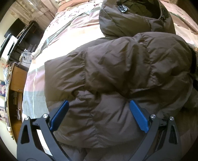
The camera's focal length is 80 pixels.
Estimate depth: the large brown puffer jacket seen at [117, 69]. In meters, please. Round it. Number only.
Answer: 0.12
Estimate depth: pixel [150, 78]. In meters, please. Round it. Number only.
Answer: 0.10
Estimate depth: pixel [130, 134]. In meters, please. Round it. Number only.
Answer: 0.09
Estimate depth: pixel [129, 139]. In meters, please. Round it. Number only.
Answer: 0.09
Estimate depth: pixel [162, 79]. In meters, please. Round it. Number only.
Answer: 0.09
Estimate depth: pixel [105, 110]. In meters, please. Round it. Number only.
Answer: 0.12
